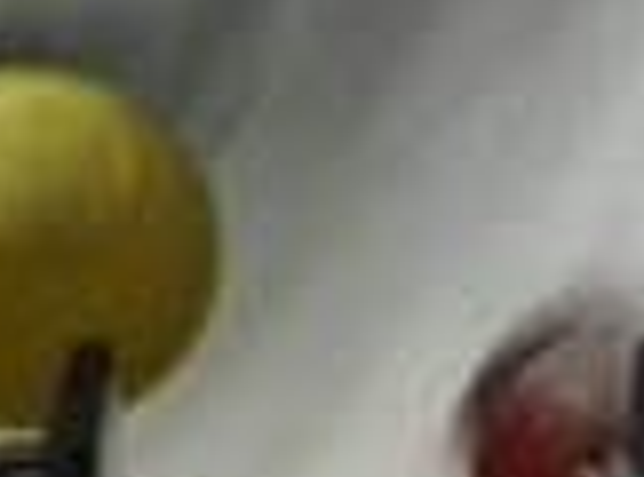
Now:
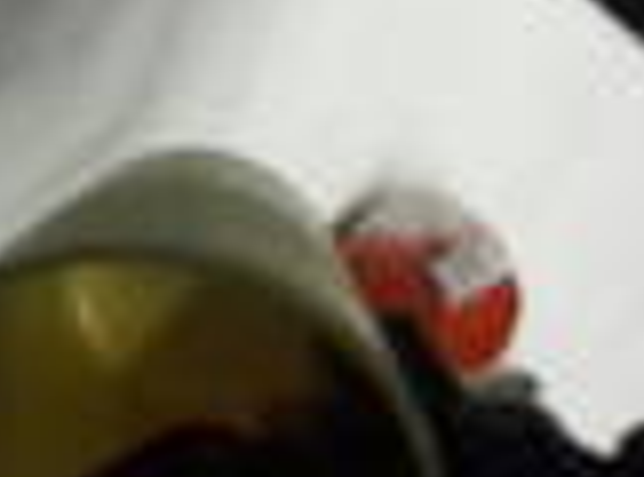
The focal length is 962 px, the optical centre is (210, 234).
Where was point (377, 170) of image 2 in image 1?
[564, 290]
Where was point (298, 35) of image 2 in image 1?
[425, 108]
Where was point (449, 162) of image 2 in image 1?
out of view
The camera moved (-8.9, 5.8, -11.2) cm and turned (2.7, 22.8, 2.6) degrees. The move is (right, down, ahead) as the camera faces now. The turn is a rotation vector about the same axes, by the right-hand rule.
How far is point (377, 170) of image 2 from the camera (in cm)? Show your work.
Same point in image 1: (564, 290)
Lens distortion: small
With the camera's turn undone = (564, 290) rotated by (-2.7, -22.8, -2.6) degrees = (170, 325)
Shift in x = 170 - 377 = -207 px
Pixels from centre = 170 - 210 = -40 px
Depth = (focal length × move right - pixels from centre × move ahead) / shift = (962 × (-8.9) - (-40) × (-11.2)) / (-207) = (-8561.8 - 448) / (-207) = -9009.8 / (-207) = 43.5 cm
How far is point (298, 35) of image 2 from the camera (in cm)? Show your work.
Same point in image 1: (425, 108)
Lens distortion: small
With the camera's turn undone = (425, 108) rotated by (-2.7, -22.8, -2.6) degrees = (32, 154)
Shift in x = 32 - 298 = -266 px
Pixels from centre = 32 - 210 = -178 px
Depth = (focal length × move right - pixels from centre × move ahead) / shift = (962 × (-8.9) - (-178) × (-11.2)) / (-266) = (-8561.8 - 1993.6) / (-266) = -10555.4 / (-266) = 39.7 cm
